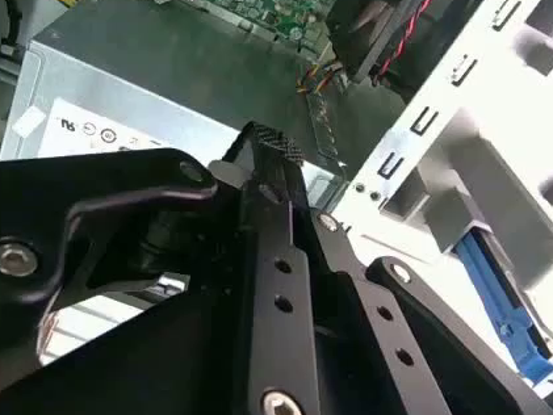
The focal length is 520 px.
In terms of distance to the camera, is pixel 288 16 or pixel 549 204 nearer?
pixel 288 16

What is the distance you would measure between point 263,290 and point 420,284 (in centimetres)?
4.8

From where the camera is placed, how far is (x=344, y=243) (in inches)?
4.89

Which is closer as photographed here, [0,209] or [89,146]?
[0,209]

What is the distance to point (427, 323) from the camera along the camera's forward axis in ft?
0.354

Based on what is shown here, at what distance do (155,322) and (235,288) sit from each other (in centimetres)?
1.5

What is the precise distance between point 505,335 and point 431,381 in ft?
0.891

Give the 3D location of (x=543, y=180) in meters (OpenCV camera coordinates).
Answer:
(0.201, -0.021, 0.411)

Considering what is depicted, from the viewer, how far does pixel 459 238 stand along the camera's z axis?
39.4cm

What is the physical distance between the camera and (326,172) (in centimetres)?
22.6

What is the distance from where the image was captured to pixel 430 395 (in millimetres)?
80

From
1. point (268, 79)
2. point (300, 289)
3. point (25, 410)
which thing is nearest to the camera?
point (25, 410)

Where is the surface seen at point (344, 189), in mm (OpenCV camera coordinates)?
(28, -7, 219)

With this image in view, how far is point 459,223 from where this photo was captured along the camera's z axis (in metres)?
0.397

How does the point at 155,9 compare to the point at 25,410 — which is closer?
the point at 25,410

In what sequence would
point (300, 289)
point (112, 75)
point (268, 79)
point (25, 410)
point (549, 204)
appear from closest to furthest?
point (25, 410) < point (300, 289) < point (112, 75) < point (268, 79) < point (549, 204)

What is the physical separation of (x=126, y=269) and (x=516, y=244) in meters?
0.262

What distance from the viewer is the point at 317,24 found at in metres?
0.328

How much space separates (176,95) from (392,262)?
12.8 cm

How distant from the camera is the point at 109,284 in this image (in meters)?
0.100

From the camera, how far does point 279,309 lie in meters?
0.087

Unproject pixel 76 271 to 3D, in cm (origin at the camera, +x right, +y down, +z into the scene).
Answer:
(-3.6, 1.2, 9.2)

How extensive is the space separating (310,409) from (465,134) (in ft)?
1.170
